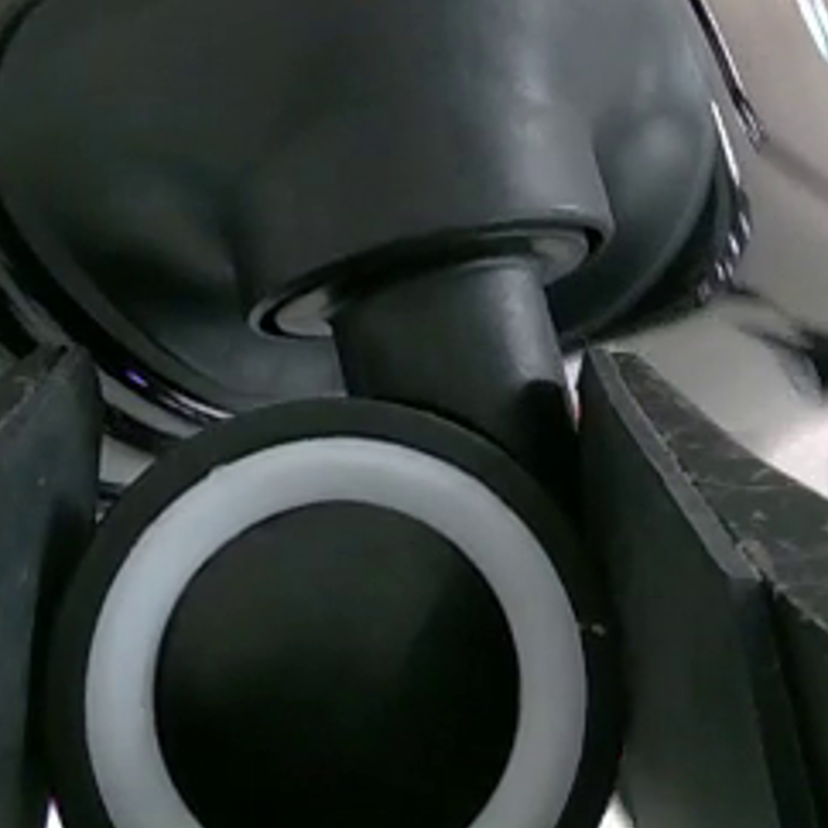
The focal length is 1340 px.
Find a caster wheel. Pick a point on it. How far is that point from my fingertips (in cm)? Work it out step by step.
Where the fingertips would meet: at (347, 377), depth ≈ 14.9 cm
Caster wheel: at (333, 699), depth ≈ 11.9 cm
Forward = object depth − fingertip depth = 11.9 − 14.9 = -3.0 cm
Right of the fingertips ≈ 0.0 cm
Down from the fingertips ≈ 2.6 cm
Total distance = √(forward² + right² + down²) = √((-3.0)² + 0.0² + 2.6²) = 4.0 cm
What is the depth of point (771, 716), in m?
0.075
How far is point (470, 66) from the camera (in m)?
0.146
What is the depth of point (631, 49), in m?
0.171
